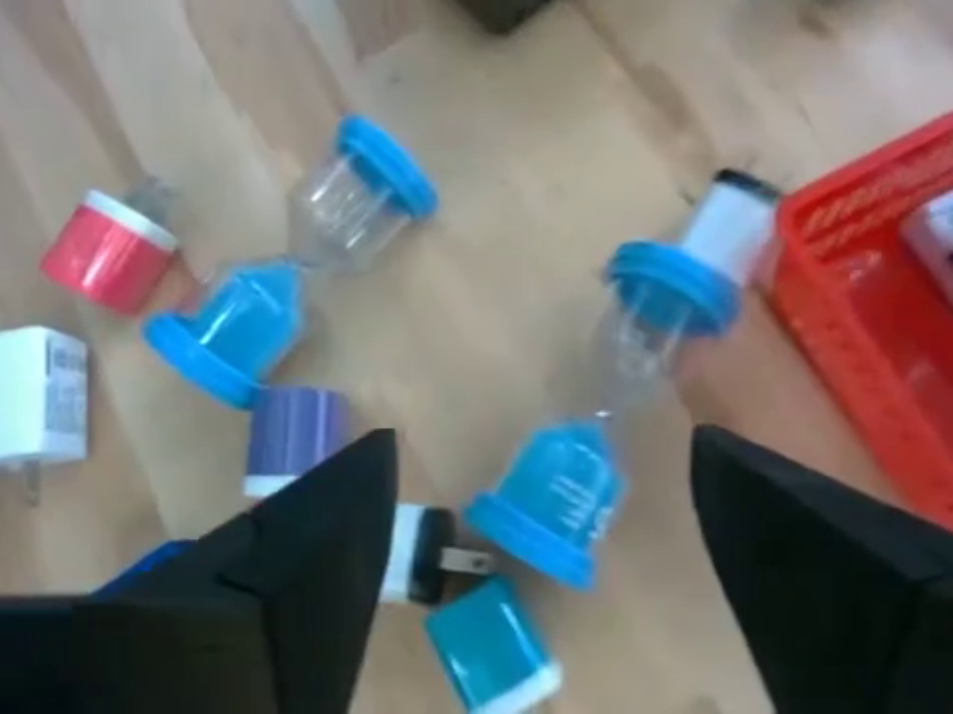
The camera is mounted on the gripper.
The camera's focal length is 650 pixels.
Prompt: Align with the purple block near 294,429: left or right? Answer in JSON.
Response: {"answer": "left"}

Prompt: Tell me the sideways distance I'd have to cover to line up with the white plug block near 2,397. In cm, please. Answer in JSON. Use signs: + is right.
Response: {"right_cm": -17.6}

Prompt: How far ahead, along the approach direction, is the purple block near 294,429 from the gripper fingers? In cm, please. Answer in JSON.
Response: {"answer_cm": 8.4}

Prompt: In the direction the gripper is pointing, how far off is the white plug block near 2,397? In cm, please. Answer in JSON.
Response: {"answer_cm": 10.0}

